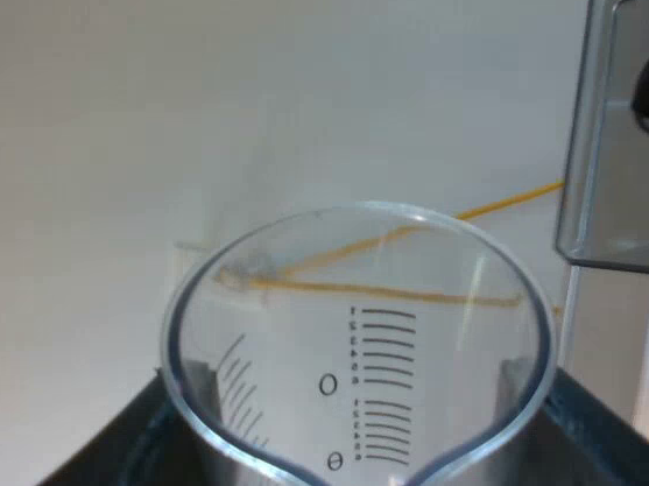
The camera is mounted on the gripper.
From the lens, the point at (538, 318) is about 103 millimeters away.
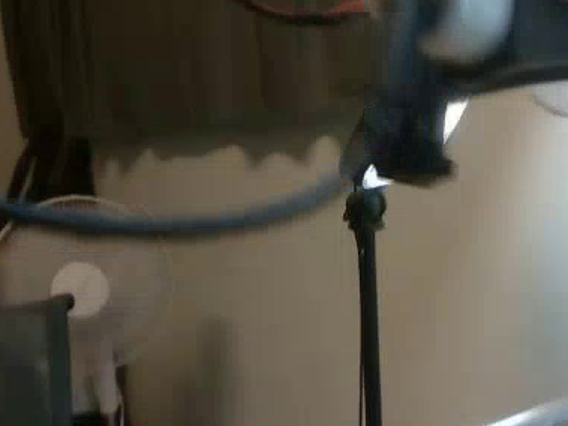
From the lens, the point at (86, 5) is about 2435 millimeters away.
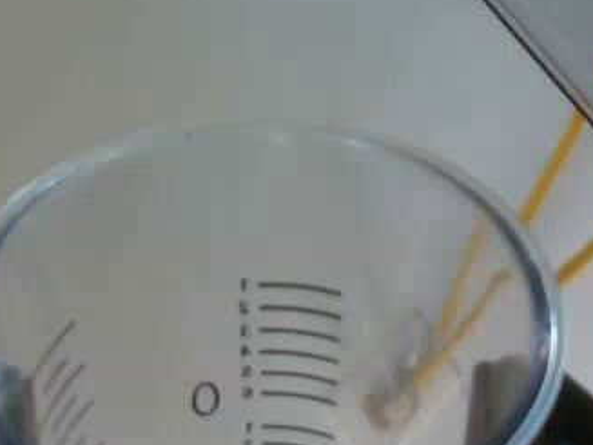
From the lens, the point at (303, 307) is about 128 millimeters away.
